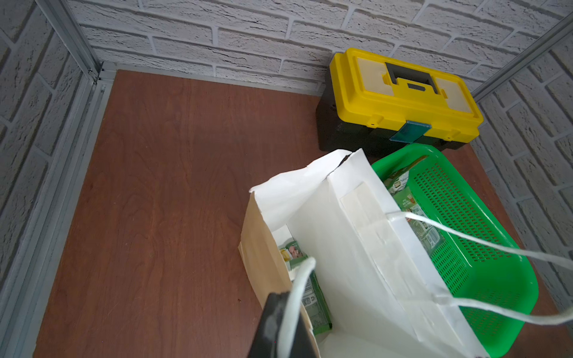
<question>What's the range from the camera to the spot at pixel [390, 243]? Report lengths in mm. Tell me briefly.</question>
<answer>The camera is separated from the spot at pixel [390, 243] by 194 mm.</answer>
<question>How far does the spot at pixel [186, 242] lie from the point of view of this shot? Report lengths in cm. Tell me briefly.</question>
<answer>From the lens, the spot at pixel [186, 242] is about 37.7 cm away.</answer>
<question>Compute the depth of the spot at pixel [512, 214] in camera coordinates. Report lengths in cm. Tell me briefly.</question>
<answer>From where the picture was taken, the spot at pixel [512, 214] is about 62.7 cm away.</answer>
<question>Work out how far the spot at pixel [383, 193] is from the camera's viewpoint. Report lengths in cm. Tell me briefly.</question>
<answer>Measured from the camera, the spot at pixel [383, 193] is 20.3 cm away.</answer>
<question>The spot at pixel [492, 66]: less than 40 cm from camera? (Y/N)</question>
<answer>N</answer>
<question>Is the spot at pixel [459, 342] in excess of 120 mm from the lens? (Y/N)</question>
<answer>Y</answer>
